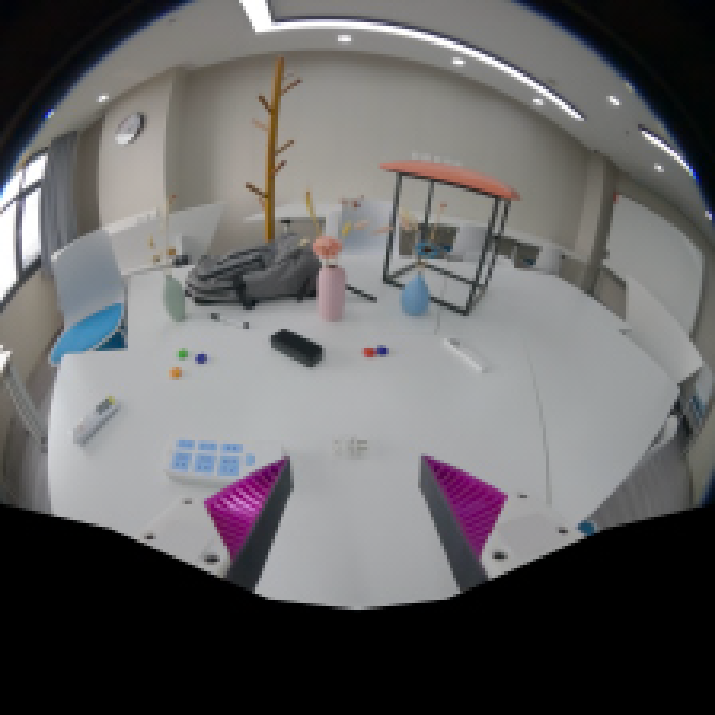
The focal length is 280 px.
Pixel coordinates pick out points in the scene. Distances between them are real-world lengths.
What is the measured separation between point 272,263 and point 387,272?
42.7cm

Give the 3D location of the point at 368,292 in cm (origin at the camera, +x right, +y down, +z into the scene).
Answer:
(3.8, -22.9, 97.6)

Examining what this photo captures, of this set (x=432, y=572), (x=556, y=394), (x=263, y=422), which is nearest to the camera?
(x=432, y=572)

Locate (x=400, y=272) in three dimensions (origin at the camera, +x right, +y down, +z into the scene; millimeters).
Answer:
(175, -343, 1104)

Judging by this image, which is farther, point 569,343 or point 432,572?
point 569,343

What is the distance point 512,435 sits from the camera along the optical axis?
1.664 feet

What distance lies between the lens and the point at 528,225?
9.511 feet

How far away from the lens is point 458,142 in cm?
217.5

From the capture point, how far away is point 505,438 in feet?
1.646

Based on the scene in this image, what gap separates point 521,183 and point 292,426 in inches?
147.78

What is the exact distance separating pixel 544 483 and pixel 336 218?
2120 millimetres

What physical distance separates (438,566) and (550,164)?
427.9 cm

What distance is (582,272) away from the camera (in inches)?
123.62

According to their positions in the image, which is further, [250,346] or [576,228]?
[576,228]

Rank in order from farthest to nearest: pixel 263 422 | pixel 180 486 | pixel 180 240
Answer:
pixel 180 240, pixel 263 422, pixel 180 486

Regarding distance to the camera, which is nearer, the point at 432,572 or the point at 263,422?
the point at 432,572

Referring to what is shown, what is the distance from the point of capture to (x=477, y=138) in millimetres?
2141

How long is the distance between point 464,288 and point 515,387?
0.587 m

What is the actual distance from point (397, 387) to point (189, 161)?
293.0cm

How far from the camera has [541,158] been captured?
2247mm

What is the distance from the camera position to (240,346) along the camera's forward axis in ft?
2.207

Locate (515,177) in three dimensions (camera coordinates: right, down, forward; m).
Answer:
(1.933, -2.201, 2.457)

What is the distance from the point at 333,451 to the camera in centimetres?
46.2
